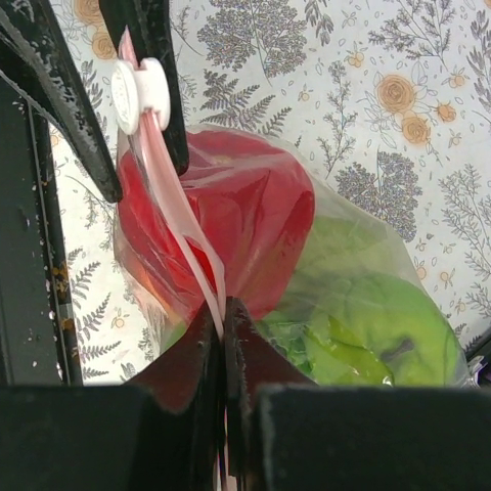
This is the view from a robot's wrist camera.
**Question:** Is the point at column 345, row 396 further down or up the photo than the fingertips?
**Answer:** In the photo, the point at column 345, row 396 appears further down.

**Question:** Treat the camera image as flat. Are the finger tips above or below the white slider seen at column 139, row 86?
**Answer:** In the camera image, the finger tips are below the white slider seen at column 139, row 86.

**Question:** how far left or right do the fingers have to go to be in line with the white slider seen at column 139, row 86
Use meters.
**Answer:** It's 0.021 m left.

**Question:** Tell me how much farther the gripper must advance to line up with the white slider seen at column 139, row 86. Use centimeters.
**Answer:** 1.9 cm in the pointing direction.

